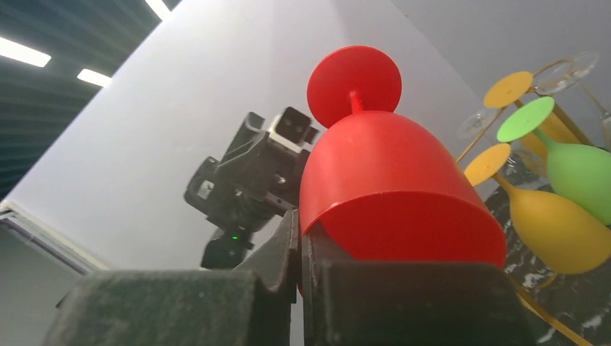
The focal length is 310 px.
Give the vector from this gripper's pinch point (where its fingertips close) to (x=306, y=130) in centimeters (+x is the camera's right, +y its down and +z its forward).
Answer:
(0.9, -7.9, 27.7)

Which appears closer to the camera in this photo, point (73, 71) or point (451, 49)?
point (451, 49)

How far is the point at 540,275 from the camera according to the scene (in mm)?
606

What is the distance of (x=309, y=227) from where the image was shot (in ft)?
0.368

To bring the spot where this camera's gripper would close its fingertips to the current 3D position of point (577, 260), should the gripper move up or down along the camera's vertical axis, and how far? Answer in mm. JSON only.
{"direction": "down", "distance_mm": 84}

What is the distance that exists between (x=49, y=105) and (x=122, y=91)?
2515 mm

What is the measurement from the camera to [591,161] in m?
0.382

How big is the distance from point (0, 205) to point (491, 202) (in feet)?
4.051

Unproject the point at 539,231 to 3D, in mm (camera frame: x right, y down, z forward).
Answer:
(289, 69, 383)

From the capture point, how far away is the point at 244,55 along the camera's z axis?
79.2cm

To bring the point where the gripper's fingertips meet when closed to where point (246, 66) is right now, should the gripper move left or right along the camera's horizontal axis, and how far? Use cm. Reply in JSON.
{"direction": "left", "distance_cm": 14.4}

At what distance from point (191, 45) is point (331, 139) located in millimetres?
753

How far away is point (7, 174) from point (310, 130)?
356.0 centimetres

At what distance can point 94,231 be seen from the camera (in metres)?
0.797

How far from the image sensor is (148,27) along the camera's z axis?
110.78 inches

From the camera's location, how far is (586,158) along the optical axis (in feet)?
1.263

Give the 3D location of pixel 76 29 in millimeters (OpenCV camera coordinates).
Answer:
(-1685, -1075, 2269)

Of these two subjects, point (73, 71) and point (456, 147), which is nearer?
point (456, 147)

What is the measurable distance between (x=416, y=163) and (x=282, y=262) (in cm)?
6.8

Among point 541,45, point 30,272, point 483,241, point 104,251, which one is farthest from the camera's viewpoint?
point 104,251

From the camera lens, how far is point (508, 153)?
0.374 m

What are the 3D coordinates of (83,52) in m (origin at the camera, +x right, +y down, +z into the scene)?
(-1.778, -0.986, 2.472)

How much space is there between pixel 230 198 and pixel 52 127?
3.262 meters

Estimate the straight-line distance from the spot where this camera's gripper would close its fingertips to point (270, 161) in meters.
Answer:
0.225

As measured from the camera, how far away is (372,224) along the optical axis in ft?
0.377

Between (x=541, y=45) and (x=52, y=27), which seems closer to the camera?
(x=541, y=45)

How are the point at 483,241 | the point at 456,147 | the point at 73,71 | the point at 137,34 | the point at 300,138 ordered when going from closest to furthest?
the point at 483,241
the point at 300,138
the point at 456,147
the point at 73,71
the point at 137,34
